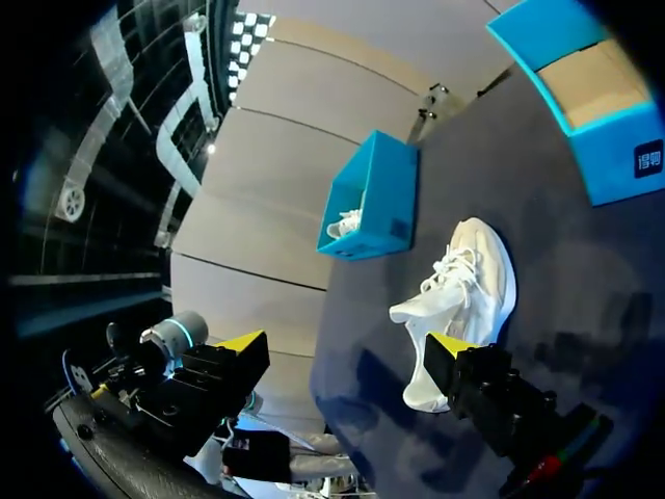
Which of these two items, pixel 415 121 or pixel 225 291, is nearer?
pixel 225 291

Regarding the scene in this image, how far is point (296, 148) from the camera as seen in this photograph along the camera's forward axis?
176.9cm

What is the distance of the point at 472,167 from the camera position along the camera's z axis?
1.185ft

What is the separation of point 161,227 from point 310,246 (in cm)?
595.9

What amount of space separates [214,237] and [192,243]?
0.656ft

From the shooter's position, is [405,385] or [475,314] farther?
[405,385]

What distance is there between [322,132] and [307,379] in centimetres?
241.0

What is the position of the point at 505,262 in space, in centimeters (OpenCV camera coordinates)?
(21.5, 0.9, 24.2)

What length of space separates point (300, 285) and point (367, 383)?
51.50 inches

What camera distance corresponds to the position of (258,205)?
1.76 metres

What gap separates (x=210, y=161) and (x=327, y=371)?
191.6cm

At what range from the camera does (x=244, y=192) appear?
1.72 m

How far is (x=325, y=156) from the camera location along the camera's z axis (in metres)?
1.86

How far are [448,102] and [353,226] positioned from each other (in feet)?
6.46

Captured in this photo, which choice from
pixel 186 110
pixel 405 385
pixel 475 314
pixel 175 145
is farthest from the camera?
pixel 175 145

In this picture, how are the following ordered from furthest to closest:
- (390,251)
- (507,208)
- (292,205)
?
(292,205) → (390,251) → (507,208)

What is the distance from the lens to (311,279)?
1.78m

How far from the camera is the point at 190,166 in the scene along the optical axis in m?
4.95

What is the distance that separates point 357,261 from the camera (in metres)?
0.78

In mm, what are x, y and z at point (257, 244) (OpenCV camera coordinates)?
(-733, -89, 1676)

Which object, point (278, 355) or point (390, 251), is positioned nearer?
point (390, 251)

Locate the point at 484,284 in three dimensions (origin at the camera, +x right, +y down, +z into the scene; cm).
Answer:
(17.7, 3.7, 24.0)

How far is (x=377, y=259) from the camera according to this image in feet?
2.13
